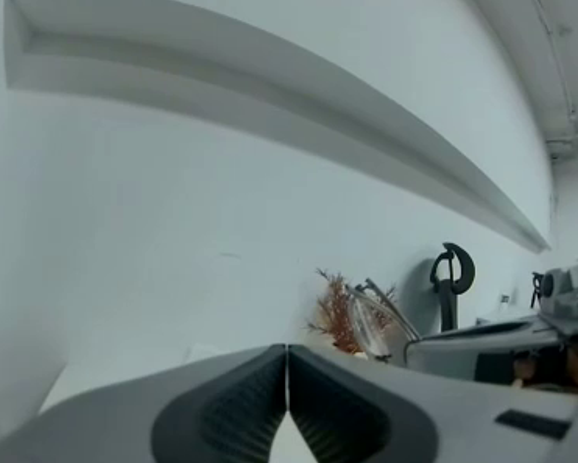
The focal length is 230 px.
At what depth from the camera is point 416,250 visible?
83.3 centimetres

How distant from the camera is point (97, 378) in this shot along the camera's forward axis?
0.373m

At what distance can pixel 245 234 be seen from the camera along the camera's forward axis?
1.734 feet

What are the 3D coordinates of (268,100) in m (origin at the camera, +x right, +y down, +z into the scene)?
(-0.051, -0.328, 0.542)

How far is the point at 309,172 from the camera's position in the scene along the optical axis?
1.973 ft

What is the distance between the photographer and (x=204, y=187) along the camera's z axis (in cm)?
48.4

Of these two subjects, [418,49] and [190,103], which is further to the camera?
[418,49]

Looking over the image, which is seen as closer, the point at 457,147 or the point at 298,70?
the point at 298,70

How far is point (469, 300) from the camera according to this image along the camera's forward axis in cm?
113.1

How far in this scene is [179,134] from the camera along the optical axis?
454 mm

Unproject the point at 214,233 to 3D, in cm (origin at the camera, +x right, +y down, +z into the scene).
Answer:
(-16.2, 0.3, 49.6)

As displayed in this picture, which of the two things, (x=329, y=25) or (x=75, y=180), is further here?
(x=329, y=25)

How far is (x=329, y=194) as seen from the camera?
63.2 cm

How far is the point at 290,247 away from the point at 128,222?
1.206ft

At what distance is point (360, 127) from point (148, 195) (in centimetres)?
62.1

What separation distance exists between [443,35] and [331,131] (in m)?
0.736

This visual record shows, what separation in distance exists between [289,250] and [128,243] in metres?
0.359

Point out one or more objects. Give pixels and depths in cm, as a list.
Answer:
- case (479, 351): 10.1 cm
